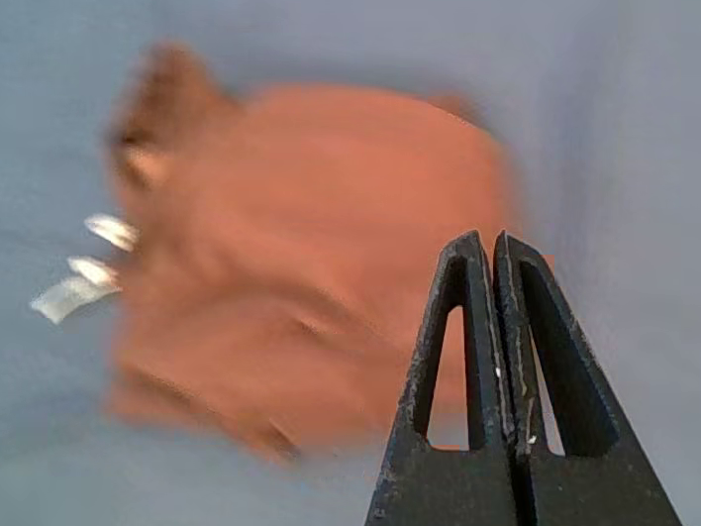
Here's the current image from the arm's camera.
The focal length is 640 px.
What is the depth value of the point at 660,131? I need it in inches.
Estimated at 15.9 in.
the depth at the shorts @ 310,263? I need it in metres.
0.388 m or so.
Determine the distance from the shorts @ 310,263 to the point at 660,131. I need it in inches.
Roughly 9.7 in.
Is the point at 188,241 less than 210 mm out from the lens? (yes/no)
no
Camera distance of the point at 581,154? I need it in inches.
The camera is 16.4 in from the point at 581,154.
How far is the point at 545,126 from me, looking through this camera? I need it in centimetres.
Its depth is about 42.7 cm.
